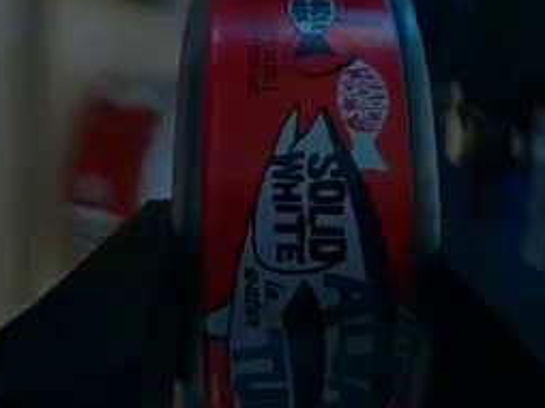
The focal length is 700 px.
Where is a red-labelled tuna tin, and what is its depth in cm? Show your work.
Location: (307, 175)
Opposite edges: (177, 223), (436, 223)
Size in pixels = 436 − 177 = 259 px
Physical size ≈ 3.3 cm
Distance from the camera = focal length × physical size / size in pixels = 700 × 3.3 / 259 = 8.9 cm
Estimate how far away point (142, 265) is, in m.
0.081
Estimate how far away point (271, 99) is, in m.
0.092
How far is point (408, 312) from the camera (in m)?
0.091
